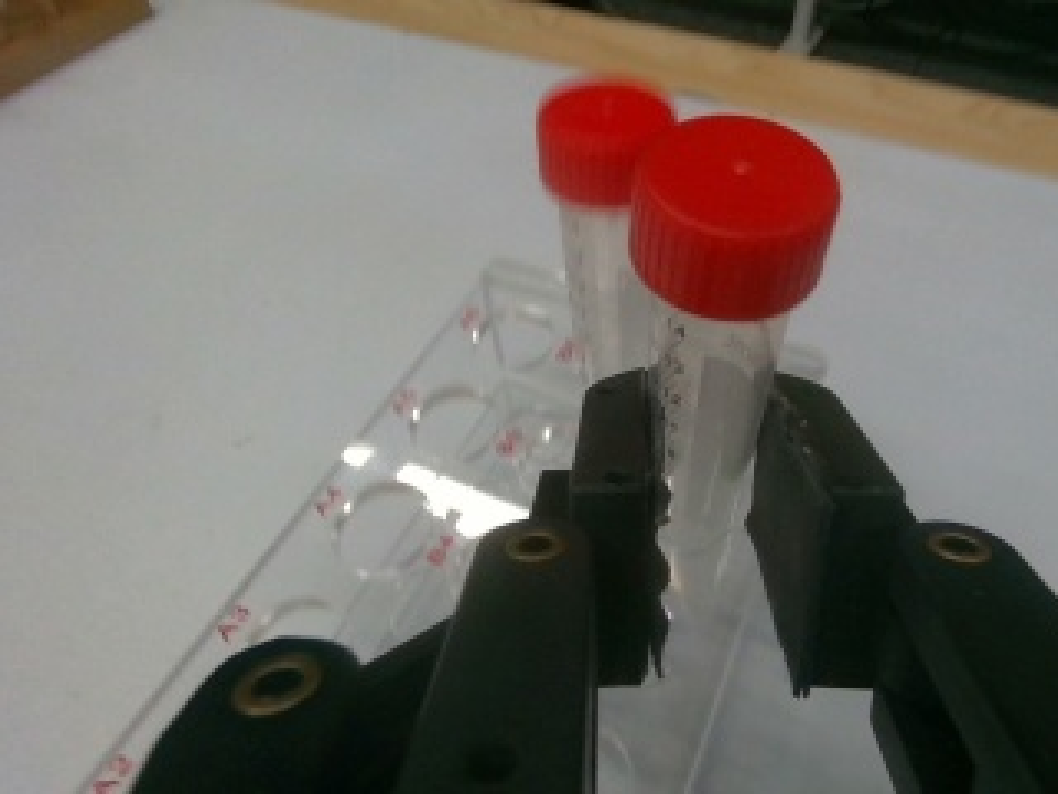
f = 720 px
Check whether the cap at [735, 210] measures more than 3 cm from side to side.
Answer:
no
